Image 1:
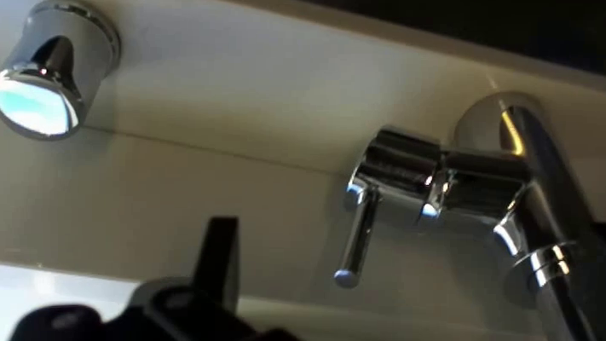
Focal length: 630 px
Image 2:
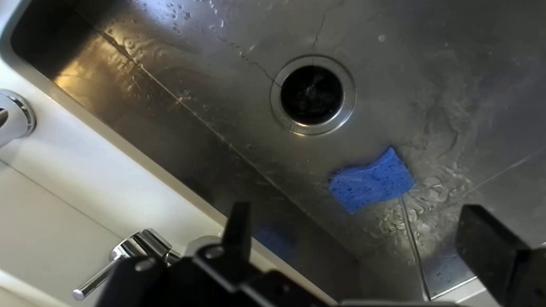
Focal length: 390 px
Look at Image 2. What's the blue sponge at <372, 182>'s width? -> approx. 0.062 meters
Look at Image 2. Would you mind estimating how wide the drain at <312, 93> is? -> approx. 0.114 meters
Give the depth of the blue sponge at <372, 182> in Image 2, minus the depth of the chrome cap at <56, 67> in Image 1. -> 0.305 meters
